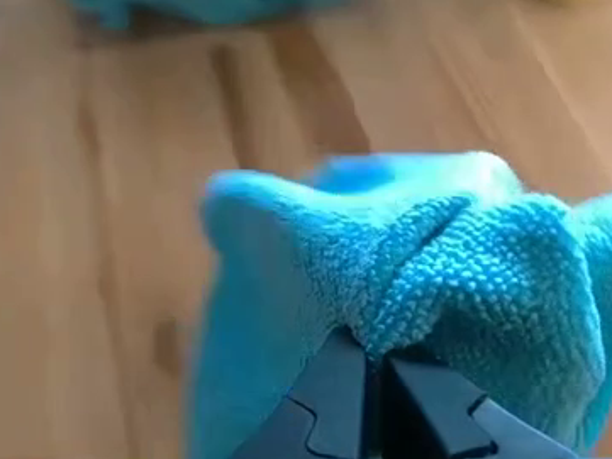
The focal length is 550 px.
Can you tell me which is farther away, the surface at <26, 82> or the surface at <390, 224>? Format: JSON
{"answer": "surface at <26, 82>"}
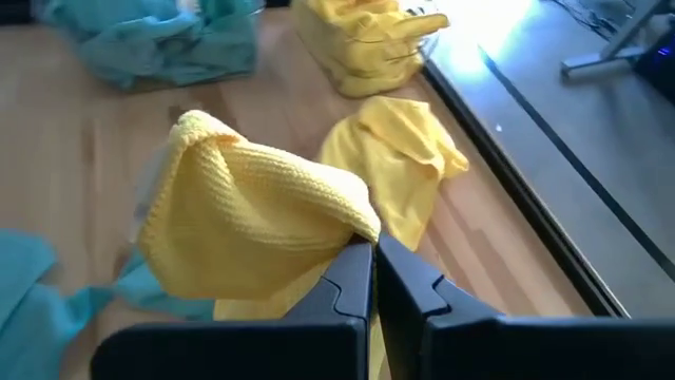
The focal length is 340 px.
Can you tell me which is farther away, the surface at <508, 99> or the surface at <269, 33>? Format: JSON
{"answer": "surface at <508, 99>"}
